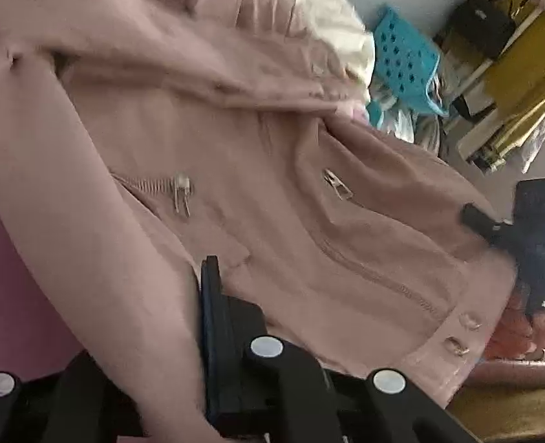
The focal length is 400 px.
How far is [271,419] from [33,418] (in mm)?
46

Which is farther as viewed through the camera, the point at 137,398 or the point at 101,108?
the point at 101,108

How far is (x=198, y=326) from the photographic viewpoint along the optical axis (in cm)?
9.2

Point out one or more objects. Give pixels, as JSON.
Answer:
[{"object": "clothes rack", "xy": [534, 63]}]

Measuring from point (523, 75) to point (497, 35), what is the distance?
0.152 meters

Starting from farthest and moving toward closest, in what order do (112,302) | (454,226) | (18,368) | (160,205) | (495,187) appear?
1. (495,187)
2. (454,226)
3. (160,205)
4. (18,368)
5. (112,302)

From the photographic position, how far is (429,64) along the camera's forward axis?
91.4 cm

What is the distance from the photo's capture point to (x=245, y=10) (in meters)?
0.391

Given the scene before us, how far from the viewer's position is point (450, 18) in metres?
1.196

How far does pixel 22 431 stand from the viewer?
0.058 meters

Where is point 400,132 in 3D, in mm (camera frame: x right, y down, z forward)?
(389, -250, 1126)

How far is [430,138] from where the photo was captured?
1.256 metres

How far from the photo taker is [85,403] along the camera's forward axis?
0.206 feet

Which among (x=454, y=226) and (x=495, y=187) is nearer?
(x=454, y=226)

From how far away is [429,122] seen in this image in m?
1.251

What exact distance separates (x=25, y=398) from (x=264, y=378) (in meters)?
0.049

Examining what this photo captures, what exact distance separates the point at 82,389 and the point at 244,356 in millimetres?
34

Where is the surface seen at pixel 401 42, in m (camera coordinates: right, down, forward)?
(0.366, -0.458, 0.957)
